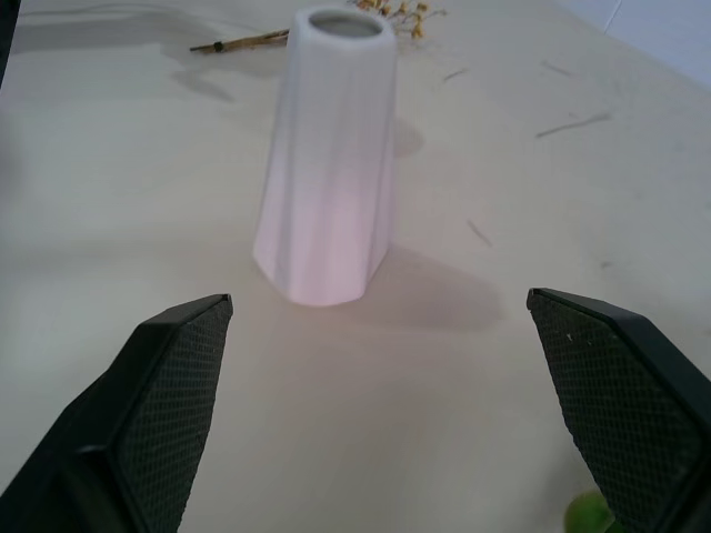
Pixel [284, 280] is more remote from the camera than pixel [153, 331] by 6.6 inches.
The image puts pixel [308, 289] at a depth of 9.3 inches.
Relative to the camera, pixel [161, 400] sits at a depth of 2.6 inches.
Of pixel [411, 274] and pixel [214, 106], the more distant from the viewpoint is pixel [214, 106].
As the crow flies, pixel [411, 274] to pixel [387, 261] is 0.7 inches.
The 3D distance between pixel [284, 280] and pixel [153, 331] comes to 6.6 inches.
